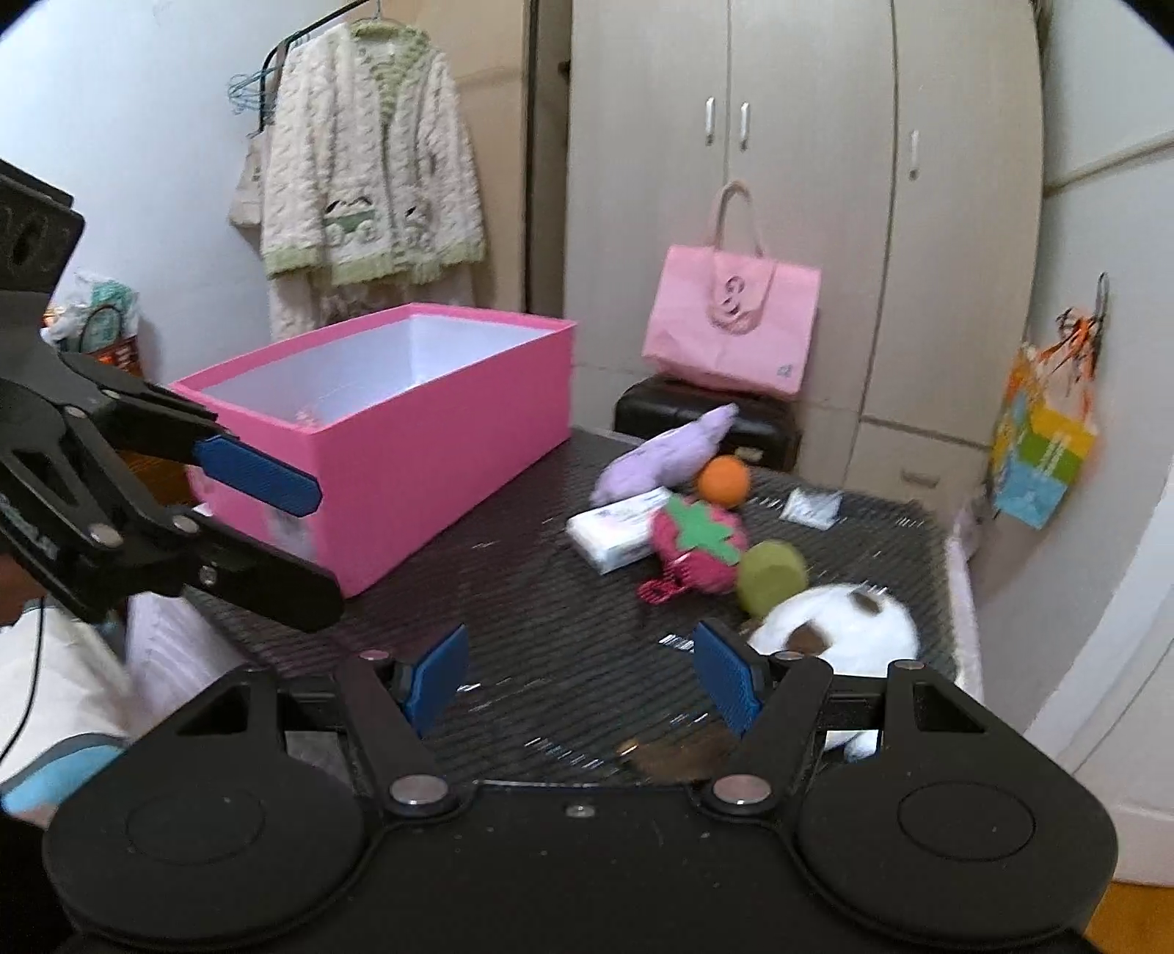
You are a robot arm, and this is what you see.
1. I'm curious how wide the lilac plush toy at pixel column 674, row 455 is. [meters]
0.040 m
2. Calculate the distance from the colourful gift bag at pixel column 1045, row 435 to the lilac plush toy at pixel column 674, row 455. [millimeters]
633 mm
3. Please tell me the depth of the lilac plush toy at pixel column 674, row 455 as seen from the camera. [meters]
0.391 m
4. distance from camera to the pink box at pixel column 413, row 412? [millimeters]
315 mm
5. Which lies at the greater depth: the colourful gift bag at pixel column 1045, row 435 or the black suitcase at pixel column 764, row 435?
the black suitcase
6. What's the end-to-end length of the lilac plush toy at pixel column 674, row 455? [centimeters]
10.8 cm
